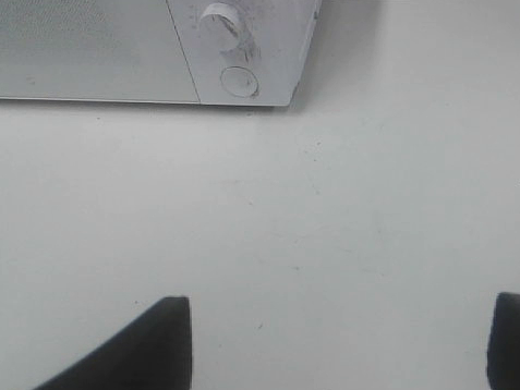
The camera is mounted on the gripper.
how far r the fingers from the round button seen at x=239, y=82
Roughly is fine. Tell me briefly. Around 44 cm to the round button seen at x=239, y=82.
